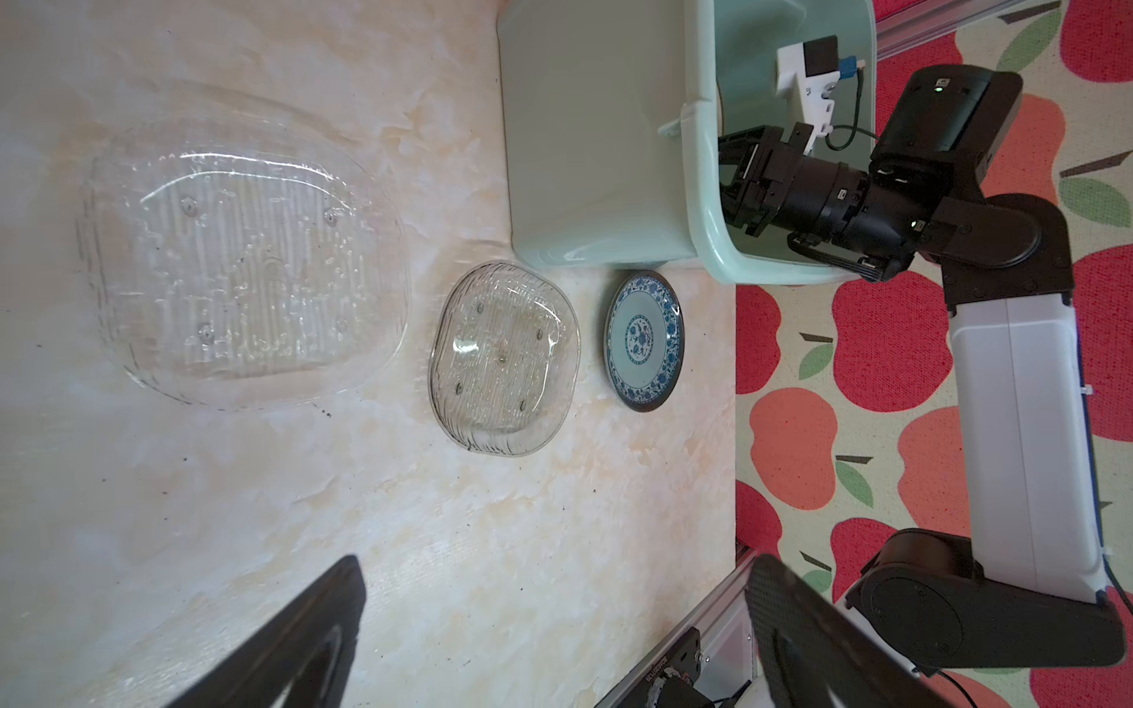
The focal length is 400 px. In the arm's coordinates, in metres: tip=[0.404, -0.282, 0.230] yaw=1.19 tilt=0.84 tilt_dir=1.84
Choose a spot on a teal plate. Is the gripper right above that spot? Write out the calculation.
Teal plate: pixel (644, 340)
Where the gripper would land: (330, 433)
Error right in the image: about 0.329 m
Error up in the image: about 0.060 m
Image right, in the arm's axes = (cos(yaw), sin(yaw)) = (cos(1.19), sin(1.19)) = (0.372, 0.928)
Image up, in the arm's axes = (-sin(yaw), cos(yaw)) = (-0.928, 0.372)
Move = error right * image right + error up * image up = 0.329 * (0.372, 0.928) + 0.060 * (-0.928, 0.372) = (0.067, 0.328) m
Target = tip + move = (0.404, -0.282) + (0.067, 0.328) = (0.471, 0.046) m
Length of the move = sqrt(0.067^2 + 0.328^2) = 0.335 m
Lined up (within 0.02 m)? 0.335 >= 0.02, so no
